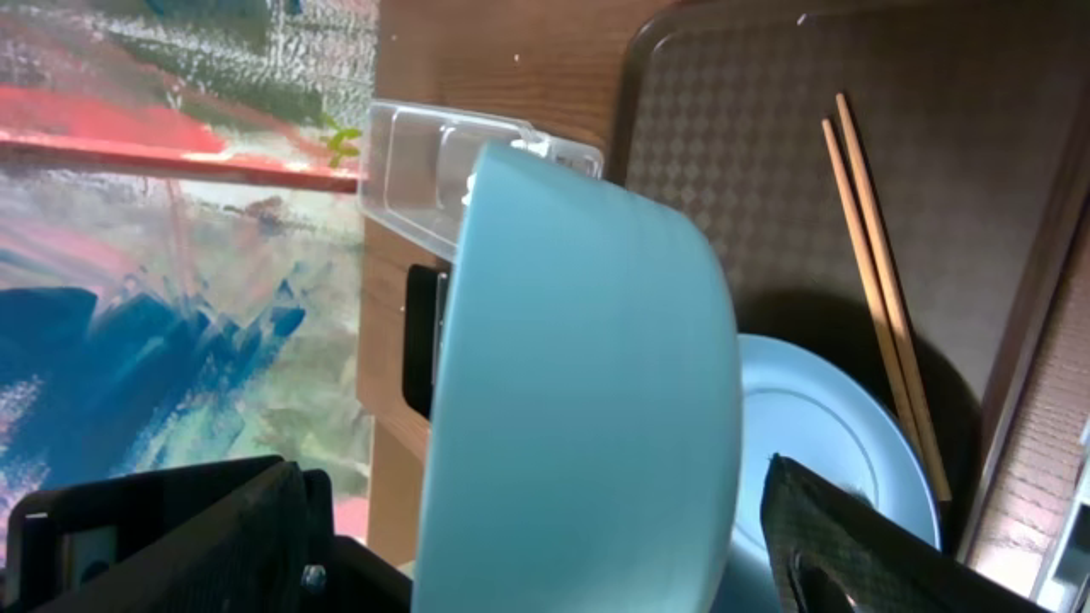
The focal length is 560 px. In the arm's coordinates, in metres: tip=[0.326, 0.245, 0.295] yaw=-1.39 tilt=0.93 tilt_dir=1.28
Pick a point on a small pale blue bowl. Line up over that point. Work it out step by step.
Small pale blue bowl: pixel (550, 484)
Where the gripper would land: (983, 352)
Error right in the image ≈ 0.014 m (measured in the arm's xy plane; from this camera angle, the point appears left of the landing spot)
Error up in the image ≈ 0.010 m (measured in the arm's xy plane; from this camera angle, the point appears below the landing spot)
Image right, in the arm's axes = (cos(yaw), sin(yaw)) = (cos(-1.39), sin(-1.39)) = (0.180, -0.984)
Image up, in the arm's axes = (-sin(yaw), cos(yaw)) = (0.984, 0.180)
Move = error right × image right + error up × image up = 0.014 × (0.180, -0.984) + 0.010 × (0.984, 0.180) = (0.012, -0.012) m
Target = tip + move = (0.326, 0.245) + (0.012, -0.012) = (0.338, 0.233) m
Length of the move = √(0.012² + (-0.012)²) = 0.017 m
Lined up already (within 0.02 m)? 0.017 < 0.02, so yes
